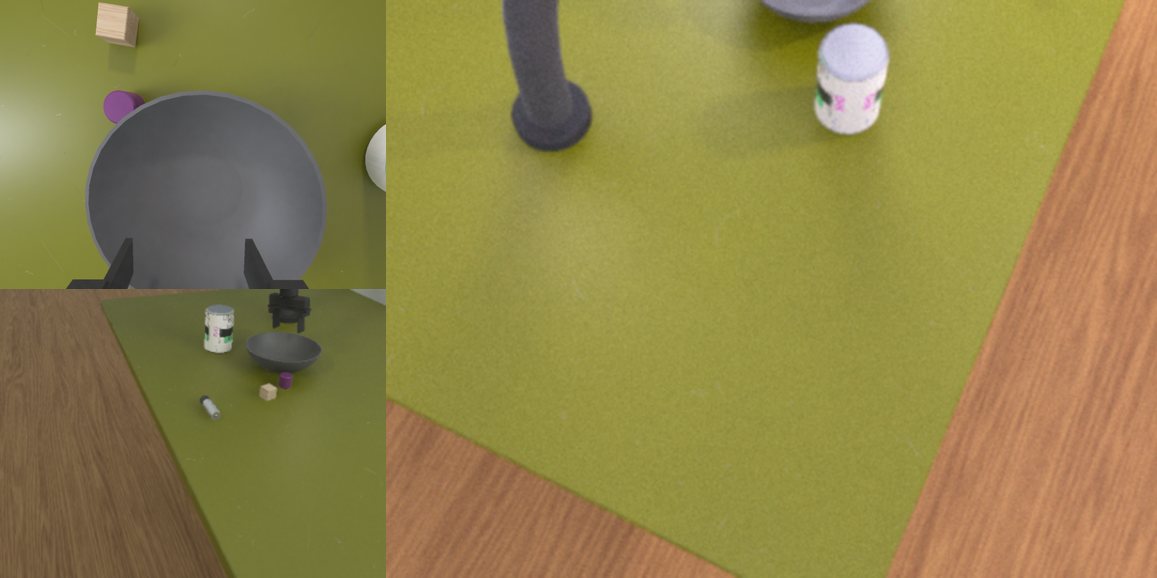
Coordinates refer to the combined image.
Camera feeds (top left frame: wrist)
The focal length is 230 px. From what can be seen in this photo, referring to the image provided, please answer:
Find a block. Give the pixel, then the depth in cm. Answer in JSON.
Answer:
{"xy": [117, 24], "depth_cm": 18.5}

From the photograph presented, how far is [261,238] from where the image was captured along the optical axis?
0.210 metres

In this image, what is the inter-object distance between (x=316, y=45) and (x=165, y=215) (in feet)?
0.693

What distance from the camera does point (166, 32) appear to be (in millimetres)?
206

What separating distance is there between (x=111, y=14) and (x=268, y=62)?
0.456ft

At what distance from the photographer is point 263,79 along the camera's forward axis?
0.204m

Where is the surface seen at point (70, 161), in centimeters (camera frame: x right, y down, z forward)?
(-13.0, 1.8, 23.9)

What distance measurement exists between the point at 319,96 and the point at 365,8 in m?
0.077

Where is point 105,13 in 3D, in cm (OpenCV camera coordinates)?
(-7.2, -10.7, 18.4)

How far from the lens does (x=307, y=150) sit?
0.518 ft

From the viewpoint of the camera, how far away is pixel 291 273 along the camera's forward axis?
180mm

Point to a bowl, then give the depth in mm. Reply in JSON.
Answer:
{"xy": [205, 192], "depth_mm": 225}

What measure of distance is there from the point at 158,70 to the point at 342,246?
249mm

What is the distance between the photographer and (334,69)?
0.197 metres

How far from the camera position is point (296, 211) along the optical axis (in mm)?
189

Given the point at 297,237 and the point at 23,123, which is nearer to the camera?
the point at 297,237

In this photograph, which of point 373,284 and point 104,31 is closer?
point 104,31

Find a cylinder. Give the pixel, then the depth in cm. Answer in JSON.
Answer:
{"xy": [121, 104], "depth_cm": 19.1}

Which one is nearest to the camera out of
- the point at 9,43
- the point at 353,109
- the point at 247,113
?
the point at 247,113

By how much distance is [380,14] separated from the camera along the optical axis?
0.186 meters
